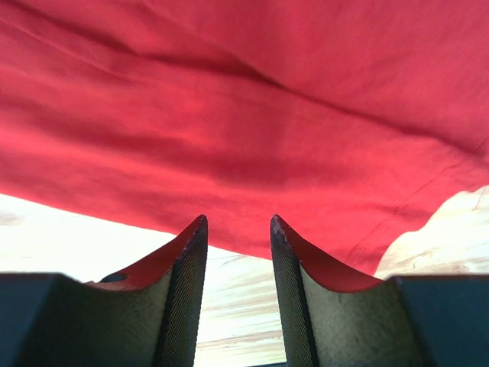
If we only count the gripper's forward direction, how far is the red t-shirt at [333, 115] from the fingertips? -> 4.0 cm
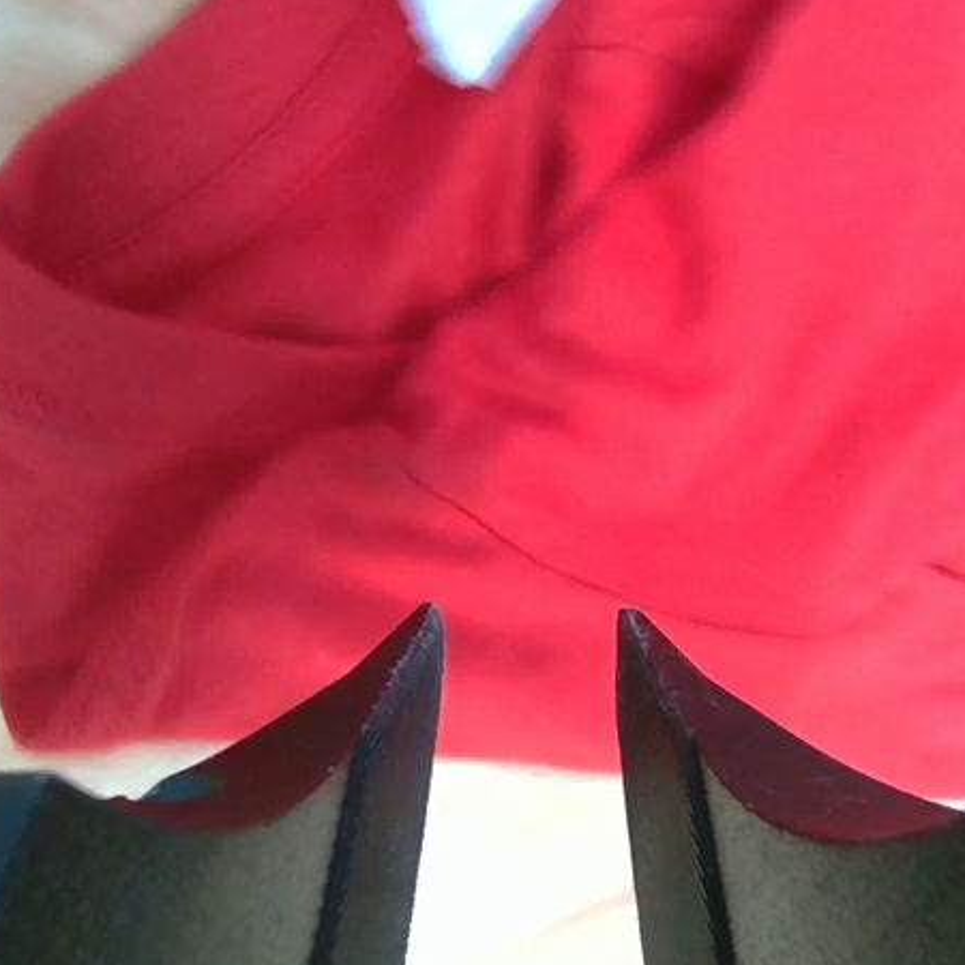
If we only count the gripper's forward direction, how far is the red cloth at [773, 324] from the fingertips? -> 7.8 cm
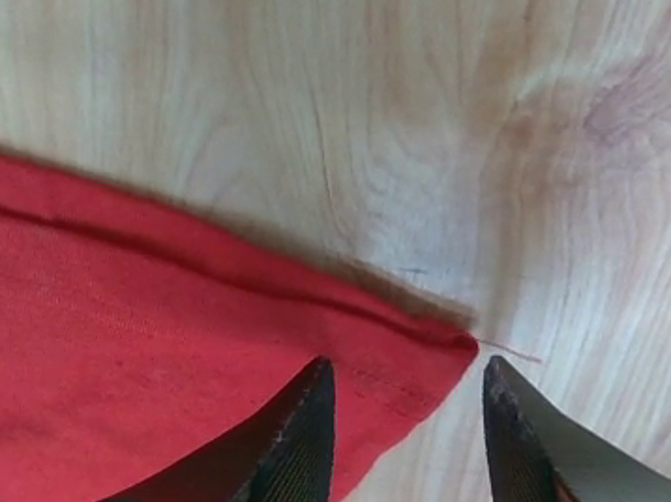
If we only count the gripper's forward direction, how far is the red cloth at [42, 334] from the fingertips? -> 1.1 cm
